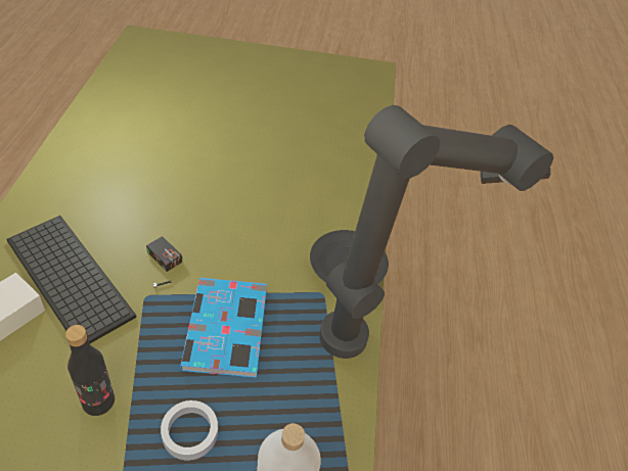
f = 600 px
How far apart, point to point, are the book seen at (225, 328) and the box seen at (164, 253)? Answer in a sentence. It comes to 0.24m.
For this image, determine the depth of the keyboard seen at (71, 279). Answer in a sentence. The camera is 1.29m from the keyboard seen at (71, 279).
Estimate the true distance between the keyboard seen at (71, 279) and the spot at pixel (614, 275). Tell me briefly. Somewhere around 2.29m.
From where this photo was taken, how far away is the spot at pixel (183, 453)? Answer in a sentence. It's roughly 1.05m from the lens.
